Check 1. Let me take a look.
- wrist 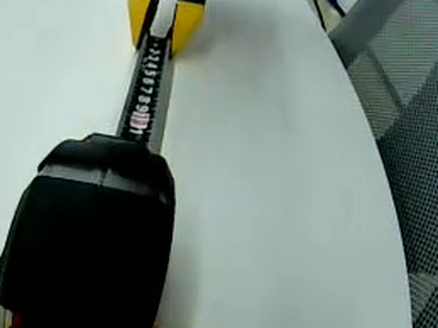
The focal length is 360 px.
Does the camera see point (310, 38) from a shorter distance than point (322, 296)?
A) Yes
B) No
B) No
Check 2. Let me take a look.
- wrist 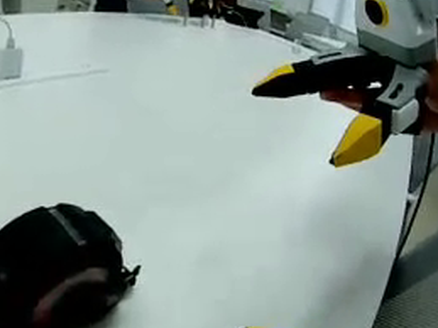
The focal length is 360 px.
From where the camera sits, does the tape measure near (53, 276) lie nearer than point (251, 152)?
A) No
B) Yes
B) Yes
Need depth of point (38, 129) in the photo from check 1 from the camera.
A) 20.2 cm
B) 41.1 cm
A) 20.2 cm
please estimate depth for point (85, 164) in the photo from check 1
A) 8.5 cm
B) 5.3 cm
A) 8.5 cm
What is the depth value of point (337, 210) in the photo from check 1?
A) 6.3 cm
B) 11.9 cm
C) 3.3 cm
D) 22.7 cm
D) 22.7 cm
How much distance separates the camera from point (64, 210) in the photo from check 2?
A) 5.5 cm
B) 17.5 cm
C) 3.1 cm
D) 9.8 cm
B) 17.5 cm
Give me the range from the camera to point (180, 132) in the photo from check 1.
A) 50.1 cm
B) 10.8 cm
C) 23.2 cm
C) 23.2 cm
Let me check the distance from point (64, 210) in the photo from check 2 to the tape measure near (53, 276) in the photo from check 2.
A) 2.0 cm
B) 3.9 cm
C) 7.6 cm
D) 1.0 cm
B) 3.9 cm
